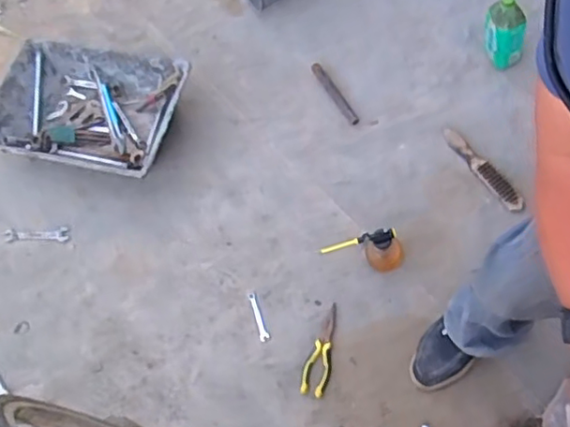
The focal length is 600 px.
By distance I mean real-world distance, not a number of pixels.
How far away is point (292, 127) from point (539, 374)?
78.2 cm

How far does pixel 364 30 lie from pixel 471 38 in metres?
0.278

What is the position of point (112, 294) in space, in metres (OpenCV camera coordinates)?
(-0.374, 0.177, 1.377)

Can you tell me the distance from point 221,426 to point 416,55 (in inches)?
38.24

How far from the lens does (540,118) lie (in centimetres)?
34.2

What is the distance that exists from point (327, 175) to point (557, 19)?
1101 mm

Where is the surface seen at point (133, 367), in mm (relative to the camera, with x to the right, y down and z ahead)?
(-312, 321, 1311)

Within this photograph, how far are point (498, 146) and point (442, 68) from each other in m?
0.255

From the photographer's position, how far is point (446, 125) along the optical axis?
1.389m

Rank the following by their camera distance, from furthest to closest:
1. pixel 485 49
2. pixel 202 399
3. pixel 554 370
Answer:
pixel 485 49 > pixel 202 399 > pixel 554 370

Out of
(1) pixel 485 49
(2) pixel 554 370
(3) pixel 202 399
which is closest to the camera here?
(2) pixel 554 370

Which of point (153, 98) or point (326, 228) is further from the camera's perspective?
point (153, 98)

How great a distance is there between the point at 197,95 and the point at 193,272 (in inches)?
18.72

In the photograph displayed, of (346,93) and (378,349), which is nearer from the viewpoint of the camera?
(378,349)

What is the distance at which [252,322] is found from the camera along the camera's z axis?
4.290 feet

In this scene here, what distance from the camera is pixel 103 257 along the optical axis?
1.429 m

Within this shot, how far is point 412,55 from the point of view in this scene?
147.0 cm

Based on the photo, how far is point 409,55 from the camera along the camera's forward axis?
147.3cm

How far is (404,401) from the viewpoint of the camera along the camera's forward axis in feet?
3.899

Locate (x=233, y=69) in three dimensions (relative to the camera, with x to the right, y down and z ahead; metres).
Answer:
(-0.133, -0.384, 1.597)

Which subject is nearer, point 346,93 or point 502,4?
point 502,4

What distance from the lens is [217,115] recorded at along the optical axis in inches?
59.64

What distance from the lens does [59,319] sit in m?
1.402
